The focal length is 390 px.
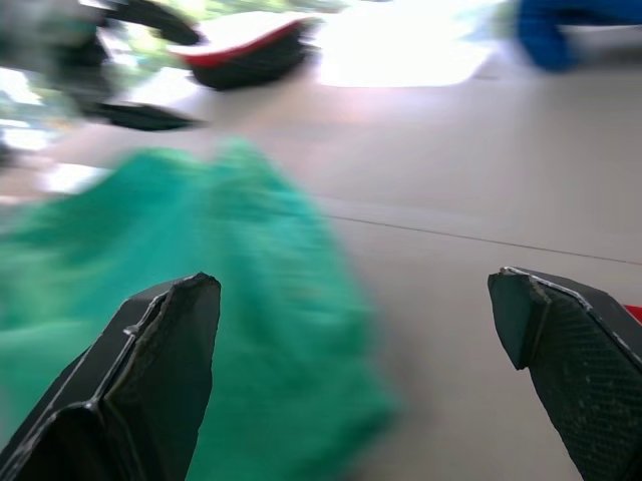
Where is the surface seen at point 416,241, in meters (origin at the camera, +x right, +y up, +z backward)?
(0.060, -0.001, -0.245)

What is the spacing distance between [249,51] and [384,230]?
14.81 inches

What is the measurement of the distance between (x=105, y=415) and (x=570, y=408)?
7.8 centimetres

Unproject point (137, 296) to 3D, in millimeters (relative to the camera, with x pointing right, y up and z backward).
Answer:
(-35, -11, -76)

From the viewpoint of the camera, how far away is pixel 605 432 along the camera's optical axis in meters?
0.063

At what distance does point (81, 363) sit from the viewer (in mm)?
61

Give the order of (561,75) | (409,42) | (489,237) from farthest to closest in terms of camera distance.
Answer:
(409,42)
(561,75)
(489,237)

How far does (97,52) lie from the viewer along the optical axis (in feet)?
0.939

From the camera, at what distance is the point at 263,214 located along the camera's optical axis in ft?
0.847

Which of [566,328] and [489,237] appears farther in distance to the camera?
[489,237]

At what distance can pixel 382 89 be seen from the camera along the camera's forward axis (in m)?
0.451

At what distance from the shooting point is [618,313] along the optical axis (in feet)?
0.225

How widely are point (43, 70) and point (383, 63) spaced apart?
345 mm

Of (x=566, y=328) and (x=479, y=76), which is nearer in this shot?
(x=566, y=328)

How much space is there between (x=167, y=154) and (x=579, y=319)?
0.970ft

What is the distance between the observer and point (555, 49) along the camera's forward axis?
0.350 m

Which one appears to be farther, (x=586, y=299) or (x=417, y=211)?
(x=417, y=211)

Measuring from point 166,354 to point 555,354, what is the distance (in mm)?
73

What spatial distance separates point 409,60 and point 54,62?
1.154 feet

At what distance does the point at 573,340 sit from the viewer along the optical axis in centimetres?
7.1

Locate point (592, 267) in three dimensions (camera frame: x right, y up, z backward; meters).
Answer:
(0.137, -0.014, -0.196)

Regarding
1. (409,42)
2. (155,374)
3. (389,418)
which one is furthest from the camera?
(409,42)

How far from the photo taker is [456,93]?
0.390 m
